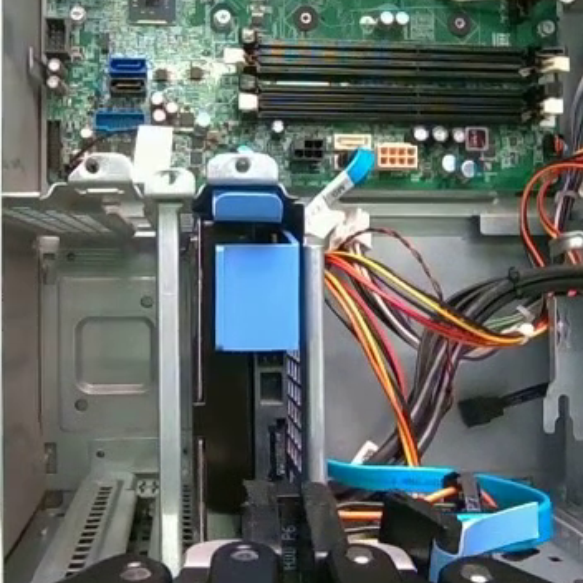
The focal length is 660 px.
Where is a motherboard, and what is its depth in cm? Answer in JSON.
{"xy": [242, 0], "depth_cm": 30.6}
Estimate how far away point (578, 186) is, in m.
0.30
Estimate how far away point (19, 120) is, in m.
0.25
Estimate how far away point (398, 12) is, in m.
0.31
